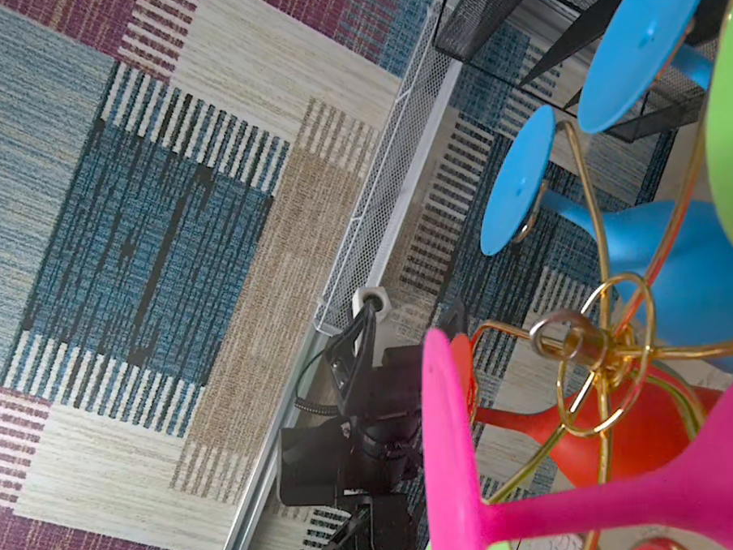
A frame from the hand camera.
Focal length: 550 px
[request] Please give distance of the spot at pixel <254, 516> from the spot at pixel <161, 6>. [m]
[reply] approximately 0.620 m
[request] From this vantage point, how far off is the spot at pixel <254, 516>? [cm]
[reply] approximately 77.5 cm
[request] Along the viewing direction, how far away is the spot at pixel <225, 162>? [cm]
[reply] approximately 78.2 cm
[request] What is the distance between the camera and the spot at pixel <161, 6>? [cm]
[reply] approximately 77.1 cm
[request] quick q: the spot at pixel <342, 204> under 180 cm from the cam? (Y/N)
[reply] Y
